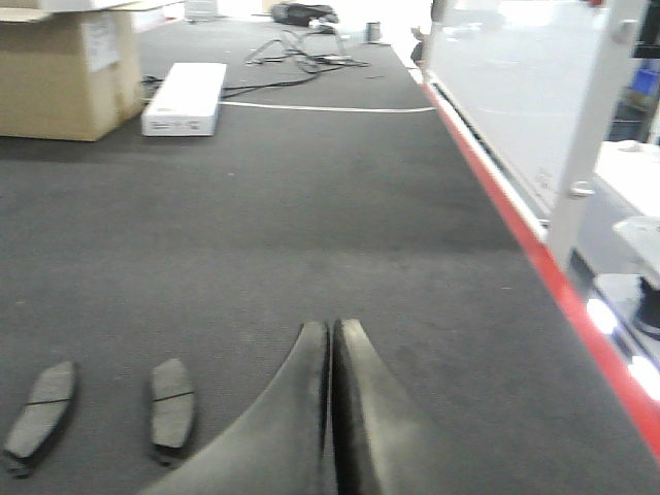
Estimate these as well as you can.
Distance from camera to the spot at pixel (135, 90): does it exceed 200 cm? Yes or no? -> No.
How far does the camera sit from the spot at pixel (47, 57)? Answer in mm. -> The depth is 954 mm.
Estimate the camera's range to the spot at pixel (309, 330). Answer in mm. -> Its depth is about 125 mm.
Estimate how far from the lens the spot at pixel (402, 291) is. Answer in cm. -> It's roughly 60.8 cm from the lens.
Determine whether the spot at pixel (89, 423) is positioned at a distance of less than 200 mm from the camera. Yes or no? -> No.
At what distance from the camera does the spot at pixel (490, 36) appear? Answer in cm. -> Looks like 107.2 cm.
